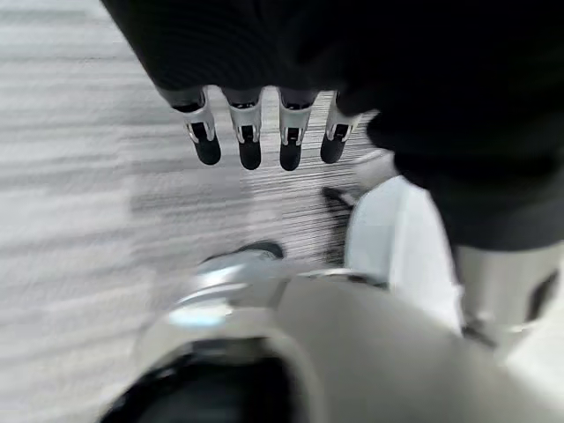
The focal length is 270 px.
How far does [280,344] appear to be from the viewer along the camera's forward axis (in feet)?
0.460

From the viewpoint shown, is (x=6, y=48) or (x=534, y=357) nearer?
(x=534, y=357)

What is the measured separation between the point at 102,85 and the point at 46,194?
0.250 meters

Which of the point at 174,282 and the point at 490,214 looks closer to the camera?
the point at 490,214

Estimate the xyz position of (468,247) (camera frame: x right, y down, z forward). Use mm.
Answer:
(67, 7, 103)

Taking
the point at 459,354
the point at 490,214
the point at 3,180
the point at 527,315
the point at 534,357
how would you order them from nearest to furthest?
the point at 490,214 → the point at 527,315 → the point at 459,354 → the point at 534,357 → the point at 3,180

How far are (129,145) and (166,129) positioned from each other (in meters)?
0.081

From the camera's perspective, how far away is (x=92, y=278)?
1.832 ft

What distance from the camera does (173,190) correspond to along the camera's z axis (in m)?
0.604

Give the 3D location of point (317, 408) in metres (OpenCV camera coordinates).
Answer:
(0.013, 0.078, 0.120)

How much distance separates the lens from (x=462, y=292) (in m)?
0.138

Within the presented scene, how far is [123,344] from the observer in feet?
1.869

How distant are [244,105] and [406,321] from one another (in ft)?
0.500

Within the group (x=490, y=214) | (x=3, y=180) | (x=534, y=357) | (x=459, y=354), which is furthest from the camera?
(x=3, y=180)

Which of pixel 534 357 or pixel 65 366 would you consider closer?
pixel 534 357

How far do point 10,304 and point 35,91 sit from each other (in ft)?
1.378

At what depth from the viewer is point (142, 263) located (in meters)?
0.582

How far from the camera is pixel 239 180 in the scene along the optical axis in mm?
644

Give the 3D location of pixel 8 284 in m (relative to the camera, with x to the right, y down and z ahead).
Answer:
(-0.531, 0.109, 0.521)

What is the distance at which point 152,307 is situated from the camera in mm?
585

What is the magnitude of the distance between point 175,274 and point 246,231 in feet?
0.585

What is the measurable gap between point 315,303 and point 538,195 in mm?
128

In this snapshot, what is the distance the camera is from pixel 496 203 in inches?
2.67
